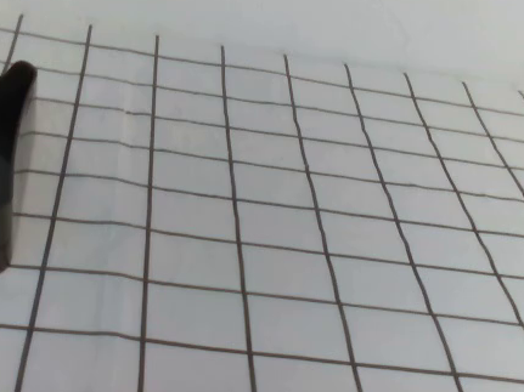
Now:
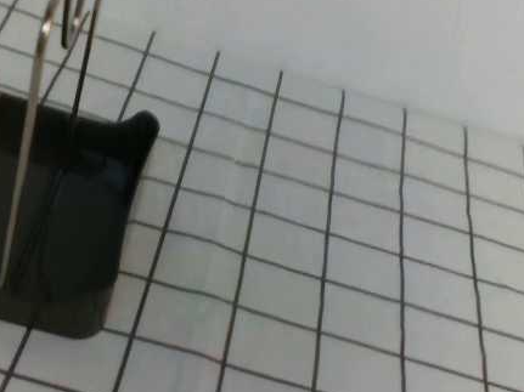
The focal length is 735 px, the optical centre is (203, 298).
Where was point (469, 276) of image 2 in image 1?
[377, 180]
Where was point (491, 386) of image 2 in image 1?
[419, 267]
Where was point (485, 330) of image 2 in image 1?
[402, 223]
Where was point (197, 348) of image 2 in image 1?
[115, 270]
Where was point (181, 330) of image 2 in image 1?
[96, 257]
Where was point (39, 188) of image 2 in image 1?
out of view
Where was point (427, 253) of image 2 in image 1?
[332, 167]
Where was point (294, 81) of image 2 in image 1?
[172, 42]
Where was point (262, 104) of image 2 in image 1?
[143, 64]
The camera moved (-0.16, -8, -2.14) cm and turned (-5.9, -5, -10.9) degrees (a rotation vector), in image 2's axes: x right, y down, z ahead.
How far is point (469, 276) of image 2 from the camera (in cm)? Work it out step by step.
Same point in image 1: (377, 180)
Lens distortion: small
Without the rotation = (377, 180) rotated by (5.9, 5, 10.9) degrees = (478, 140)
Parallax in y = 140 - 276 = -136 px
Pixels from centre = 140 - 298 = -158 px
Depth = (focal length * move down - pixels from centre * move ahead) / parallax = (735 * (-8) - (-158) * (-2.14)) / (-136) = (-5880 - 338.12) / (-136) = -6218.12 / (-136) = 45.7 cm
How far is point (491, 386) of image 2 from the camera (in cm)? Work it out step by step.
Same point in image 1: (419, 267)
Lens distortion: small
Without the rotation = (419, 267) rotated by (5.9, 5, 10.9) degrees = (502, 238)
Parallax in y = 238 - 386 = -148 px
Pixels from centre = 238 - 298 = -60 px
Depth = (focal length * move down - pixels from centre * move ahead) / parallax = (735 * (-8) - (-60) * (-2.14)) / (-148) = (-5880 - 128.4) / (-148) = -6008.4 / (-148) = 40.6 cm
